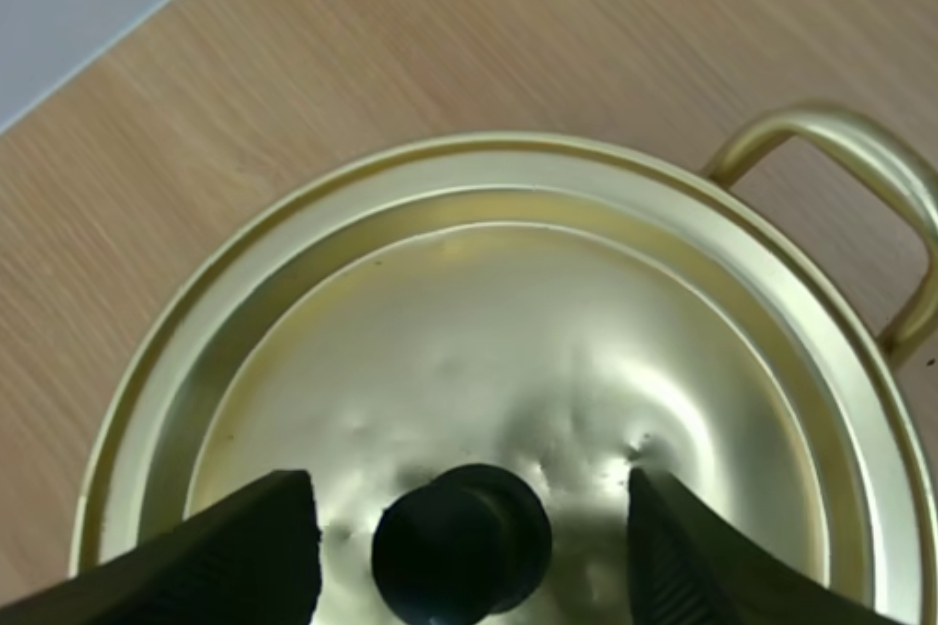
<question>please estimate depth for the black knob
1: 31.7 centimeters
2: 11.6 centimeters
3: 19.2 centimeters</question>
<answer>2: 11.6 centimeters</answer>
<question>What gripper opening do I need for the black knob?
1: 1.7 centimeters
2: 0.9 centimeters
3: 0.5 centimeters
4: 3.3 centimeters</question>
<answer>4: 3.3 centimeters</answer>
